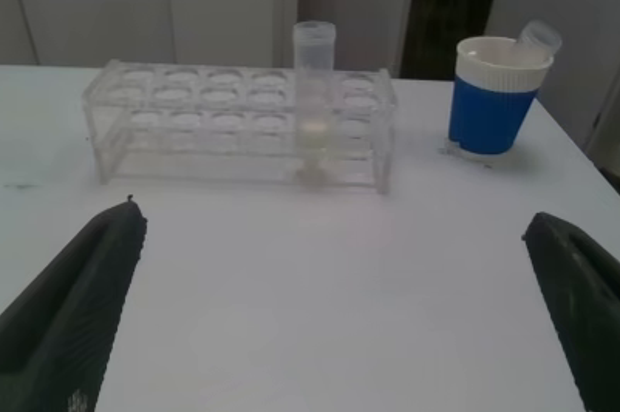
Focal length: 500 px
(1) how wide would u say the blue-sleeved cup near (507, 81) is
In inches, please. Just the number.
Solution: 2.6
